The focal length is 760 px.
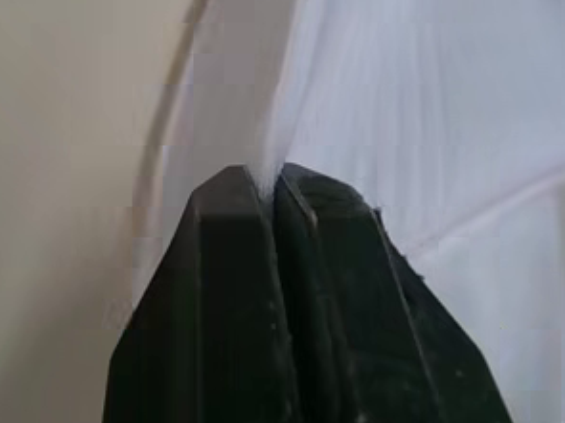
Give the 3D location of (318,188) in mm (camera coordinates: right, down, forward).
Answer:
(4, -3, 85)

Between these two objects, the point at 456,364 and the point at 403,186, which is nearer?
the point at 456,364

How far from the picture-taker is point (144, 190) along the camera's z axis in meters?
0.13

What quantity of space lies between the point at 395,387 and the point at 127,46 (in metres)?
0.10

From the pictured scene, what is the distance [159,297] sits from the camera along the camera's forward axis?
0.227 ft

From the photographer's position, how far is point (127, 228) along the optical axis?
0.430 feet

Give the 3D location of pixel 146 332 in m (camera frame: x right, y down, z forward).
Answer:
(-0.012, 0.010, 0.067)

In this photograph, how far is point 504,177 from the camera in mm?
147

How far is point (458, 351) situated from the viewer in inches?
2.69

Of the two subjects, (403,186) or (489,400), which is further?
(403,186)

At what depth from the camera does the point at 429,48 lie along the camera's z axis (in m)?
0.15

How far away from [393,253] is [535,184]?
87 mm

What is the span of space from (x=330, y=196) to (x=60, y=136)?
6.7 centimetres

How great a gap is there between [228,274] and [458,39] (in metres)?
0.10

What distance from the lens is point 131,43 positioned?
143 mm

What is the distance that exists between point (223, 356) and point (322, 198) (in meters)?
0.03

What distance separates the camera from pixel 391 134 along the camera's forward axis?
0.14m

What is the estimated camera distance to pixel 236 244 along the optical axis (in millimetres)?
72

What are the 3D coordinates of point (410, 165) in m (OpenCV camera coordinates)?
(0.022, -0.008, 0.137)

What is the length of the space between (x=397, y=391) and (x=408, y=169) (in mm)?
78
